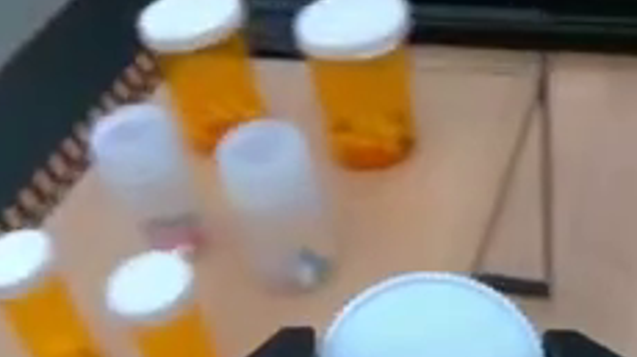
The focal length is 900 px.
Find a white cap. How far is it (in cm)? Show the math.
Location: (353, 26)
Edge pixels: (294, 32), (412, 17)
Span in pixels = sqrt((412 - 294)**2 + (32 - 17)**2) = 119 px
Real span ~ 4.8 cm
Depth = focal length * real span / span in pixels = 900 * 4.8 / 119 = 36.3 cm
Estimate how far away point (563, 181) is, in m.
0.587
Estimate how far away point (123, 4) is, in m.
2.731
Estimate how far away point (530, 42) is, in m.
0.706
